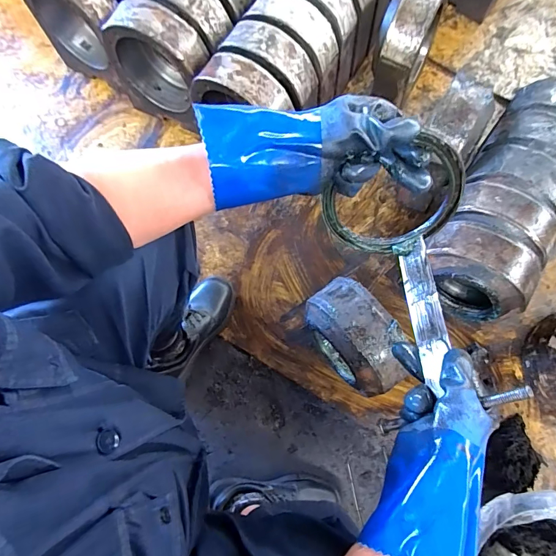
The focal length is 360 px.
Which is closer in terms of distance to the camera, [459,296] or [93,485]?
[93,485]

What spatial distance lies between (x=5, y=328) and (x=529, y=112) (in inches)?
35.96

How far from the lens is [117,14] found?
831 millimetres

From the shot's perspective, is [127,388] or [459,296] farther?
[459,296]

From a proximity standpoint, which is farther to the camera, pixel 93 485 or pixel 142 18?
pixel 142 18

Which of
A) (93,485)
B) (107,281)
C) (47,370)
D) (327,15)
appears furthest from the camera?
(327,15)

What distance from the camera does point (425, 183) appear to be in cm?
37.2

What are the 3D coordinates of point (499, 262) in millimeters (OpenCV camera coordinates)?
(388, -21, 609)

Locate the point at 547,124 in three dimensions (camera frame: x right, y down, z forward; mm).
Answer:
(521, -284, 707)

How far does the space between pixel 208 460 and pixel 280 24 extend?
2.939 feet

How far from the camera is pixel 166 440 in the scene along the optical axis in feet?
1.180

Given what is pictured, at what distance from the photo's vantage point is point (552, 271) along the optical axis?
84.2 centimetres

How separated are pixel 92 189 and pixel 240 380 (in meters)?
0.545

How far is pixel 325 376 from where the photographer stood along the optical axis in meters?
0.778

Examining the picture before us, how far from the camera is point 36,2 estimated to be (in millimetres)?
921

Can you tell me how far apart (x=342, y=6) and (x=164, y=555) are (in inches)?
40.03

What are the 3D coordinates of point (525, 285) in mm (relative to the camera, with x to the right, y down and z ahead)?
(447, 20, 617)

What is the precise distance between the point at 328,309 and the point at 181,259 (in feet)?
0.870

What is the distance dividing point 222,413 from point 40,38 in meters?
1.055

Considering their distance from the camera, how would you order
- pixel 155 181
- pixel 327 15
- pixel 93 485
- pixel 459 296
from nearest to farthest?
pixel 93 485
pixel 155 181
pixel 459 296
pixel 327 15

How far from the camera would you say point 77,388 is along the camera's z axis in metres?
0.321

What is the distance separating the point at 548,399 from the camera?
0.688 m

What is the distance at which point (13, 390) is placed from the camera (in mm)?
265
